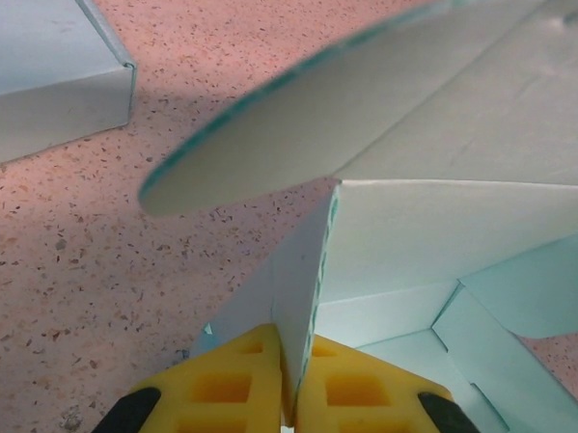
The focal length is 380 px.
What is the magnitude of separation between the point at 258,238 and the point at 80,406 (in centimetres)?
11.0

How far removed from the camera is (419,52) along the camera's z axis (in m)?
0.05

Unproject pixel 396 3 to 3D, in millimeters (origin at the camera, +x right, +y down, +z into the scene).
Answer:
(120, -238, 415)

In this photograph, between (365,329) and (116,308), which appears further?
(365,329)

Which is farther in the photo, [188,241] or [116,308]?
[188,241]

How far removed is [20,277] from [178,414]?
0.14 metres

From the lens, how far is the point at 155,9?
256mm

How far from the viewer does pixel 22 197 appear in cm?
16.7

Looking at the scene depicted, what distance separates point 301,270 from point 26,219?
0.491 ft

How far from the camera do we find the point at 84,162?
187 millimetres

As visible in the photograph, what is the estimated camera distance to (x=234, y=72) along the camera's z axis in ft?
0.85

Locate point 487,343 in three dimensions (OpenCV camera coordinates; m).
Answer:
(0.106, 0.068, 0.201)

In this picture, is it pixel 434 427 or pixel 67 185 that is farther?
pixel 67 185

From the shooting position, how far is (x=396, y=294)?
19.0 cm

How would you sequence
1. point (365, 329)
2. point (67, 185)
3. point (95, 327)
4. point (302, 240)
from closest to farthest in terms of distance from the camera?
point (302, 240)
point (95, 327)
point (67, 185)
point (365, 329)

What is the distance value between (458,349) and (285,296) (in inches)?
6.93

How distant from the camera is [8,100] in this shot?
0.14 metres

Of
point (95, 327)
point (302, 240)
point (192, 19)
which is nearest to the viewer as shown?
point (302, 240)

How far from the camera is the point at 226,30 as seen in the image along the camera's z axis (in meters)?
0.28

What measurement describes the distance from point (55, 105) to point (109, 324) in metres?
0.10

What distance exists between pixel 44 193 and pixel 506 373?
247mm

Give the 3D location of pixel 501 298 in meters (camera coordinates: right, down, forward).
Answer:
(0.106, 0.041, 0.187)

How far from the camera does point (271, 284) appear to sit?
3.50 inches
